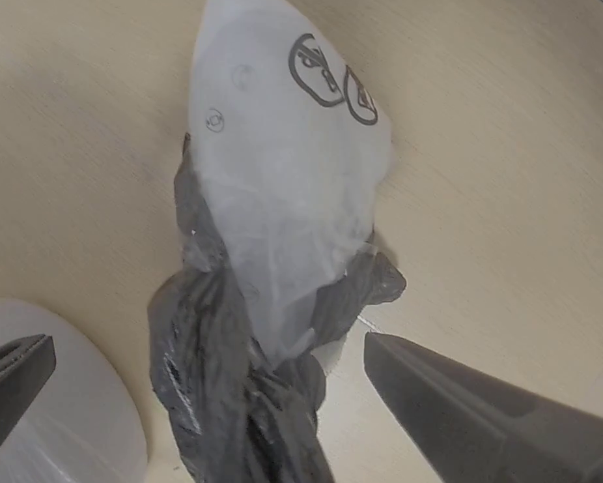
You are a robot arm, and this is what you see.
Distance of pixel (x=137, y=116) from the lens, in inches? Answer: approximately 6.8 inches
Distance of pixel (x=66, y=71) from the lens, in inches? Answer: approximately 6.6 inches
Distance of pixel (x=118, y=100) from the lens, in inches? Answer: approximately 6.7 inches
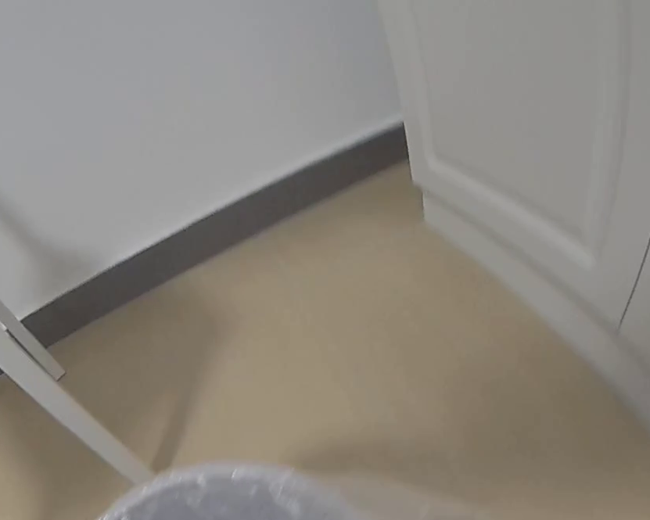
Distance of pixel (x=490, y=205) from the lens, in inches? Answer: approximately 21.7 inches
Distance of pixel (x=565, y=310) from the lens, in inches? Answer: approximately 20.0 inches
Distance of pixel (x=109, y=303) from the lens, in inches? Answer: approximately 30.4 inches
